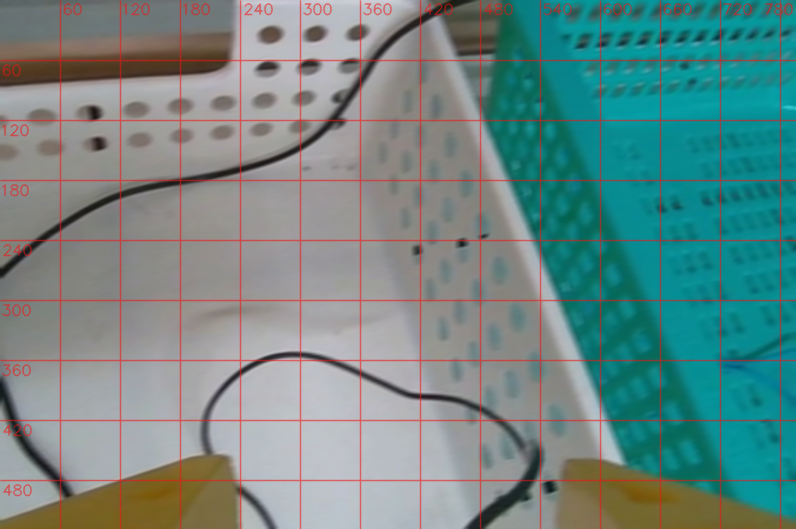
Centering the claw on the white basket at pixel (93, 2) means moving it 3.4 inches left and 1.8 inches up.
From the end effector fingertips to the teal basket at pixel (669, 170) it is 11.0 inches.
